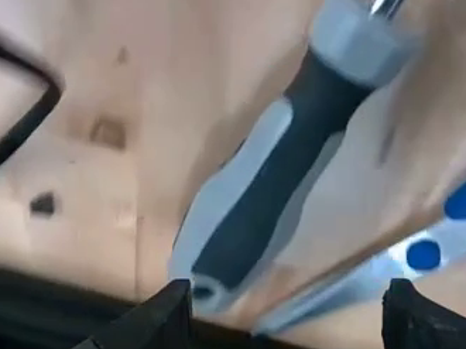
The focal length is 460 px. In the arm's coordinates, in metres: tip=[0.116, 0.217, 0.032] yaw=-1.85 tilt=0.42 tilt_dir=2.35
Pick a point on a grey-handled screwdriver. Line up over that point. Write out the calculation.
Grey-handled screwdriver: at (274, 178)
Spot straight below the gripper: (309, 209)
Error right in the image ~ -0.008 m
Error up in the image ~ 0.024 m
Image right, in the arm's axes = (cos(yaw), sin(yaw)) = (cos(-1.85), sin(-1.85)) = (-0.276, -0.961)
Image up, in the arm's axes = (-sin(yaw), cos(yaw)) = (0.961, -0.276)
Move = error right * image right + error up * image up = -0.008 * (-0.276, -0.961) + 0.024 * (0.961, -0.276) = (0.025, 0.001) m
New position = tip + move = (0.116, 0.217) + (0.025, 0.001) = (0.141, 0.218) m
Length of the move = sqrt(0.025**2 + 0.001**2) = 0.025 m
Lined up before moving (within 0.02 m)? 0.025 >= 0.02, so no
